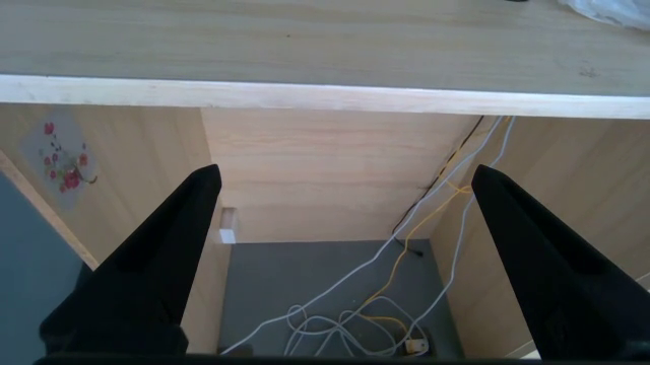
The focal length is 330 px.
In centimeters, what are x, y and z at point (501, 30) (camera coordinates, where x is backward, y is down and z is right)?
(-26.3, -12.7, 14.3)

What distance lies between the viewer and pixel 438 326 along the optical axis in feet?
3.507

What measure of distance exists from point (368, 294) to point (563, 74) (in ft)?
3.182

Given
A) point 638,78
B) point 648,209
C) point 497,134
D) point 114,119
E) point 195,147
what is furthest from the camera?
point 497,134

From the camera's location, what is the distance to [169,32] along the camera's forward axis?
22.1 centimetres

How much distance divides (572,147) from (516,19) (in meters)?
0.494

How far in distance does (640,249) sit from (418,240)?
0.726 m

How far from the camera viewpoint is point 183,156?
644mm

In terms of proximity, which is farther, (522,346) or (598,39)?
(522,346)

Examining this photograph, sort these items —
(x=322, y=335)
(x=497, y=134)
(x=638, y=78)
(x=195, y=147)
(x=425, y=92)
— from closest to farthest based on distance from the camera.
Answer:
(x=425, y=92), (x=638, y=78), (x=195, y=147), (x=497, y=134), (x=322, y=335)

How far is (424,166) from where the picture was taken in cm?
96.7

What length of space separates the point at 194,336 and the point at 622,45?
2.804 feet

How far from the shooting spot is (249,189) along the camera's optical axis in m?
0.977

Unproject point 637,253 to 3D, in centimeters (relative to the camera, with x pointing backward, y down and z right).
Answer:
(-53.5, 10.5, 51.1)

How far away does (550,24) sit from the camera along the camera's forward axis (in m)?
0.279

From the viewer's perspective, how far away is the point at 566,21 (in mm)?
286

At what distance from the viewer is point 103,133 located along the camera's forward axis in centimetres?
37.9

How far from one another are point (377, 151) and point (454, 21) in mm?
656

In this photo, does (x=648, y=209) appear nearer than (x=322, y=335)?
Yes

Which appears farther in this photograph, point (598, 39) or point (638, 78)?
point (598, 39)

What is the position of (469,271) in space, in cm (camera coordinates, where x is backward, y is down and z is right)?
(-98.8, 24.5, 43.8)

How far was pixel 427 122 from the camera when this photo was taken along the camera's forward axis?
2.797 ft

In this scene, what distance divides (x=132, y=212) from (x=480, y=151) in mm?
830
